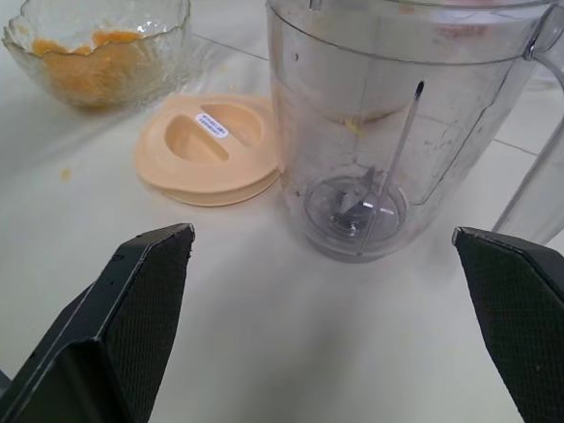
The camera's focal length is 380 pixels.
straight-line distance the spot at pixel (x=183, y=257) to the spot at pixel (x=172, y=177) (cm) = 19.6
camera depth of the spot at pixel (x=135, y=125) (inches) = 13.8
